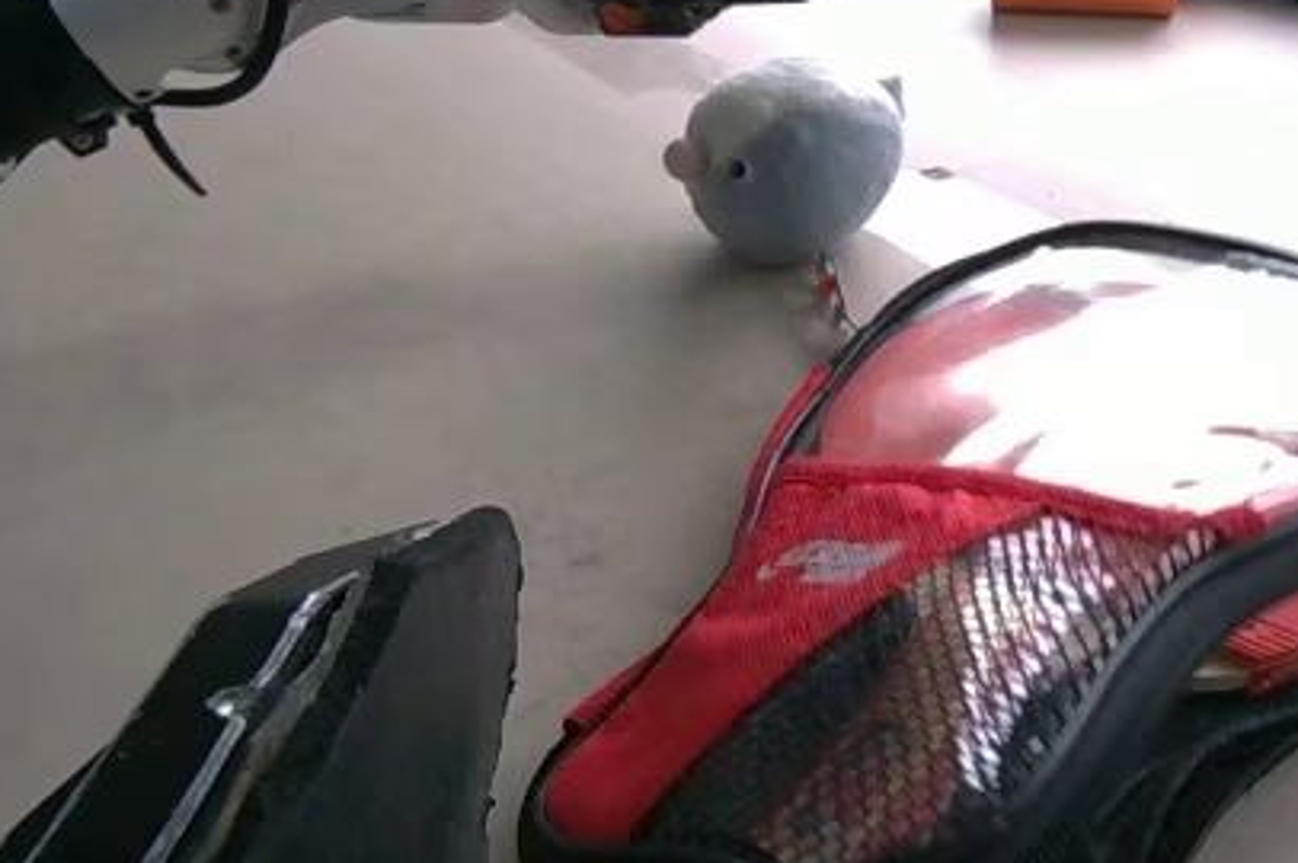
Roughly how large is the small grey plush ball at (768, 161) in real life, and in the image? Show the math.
True size ≈ 7.5 cm
Edges: (663, 157), (899, 168)
Size in the image = sqrt((899 - 663)^2 + (168 - 157)^2) = 236 px
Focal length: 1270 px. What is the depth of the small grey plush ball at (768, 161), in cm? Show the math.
Distance from the camera = focal length * true size / size in the image = 1270 * 7.5 / 236 = 40.4 cm
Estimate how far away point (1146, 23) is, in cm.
60.5
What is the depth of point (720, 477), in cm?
32.7
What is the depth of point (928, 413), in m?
0.290
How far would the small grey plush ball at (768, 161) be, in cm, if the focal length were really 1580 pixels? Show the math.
Distance from the camera = focal length * true size / size in the image = 1580 * 7.5 / 236 = 50.2 cm
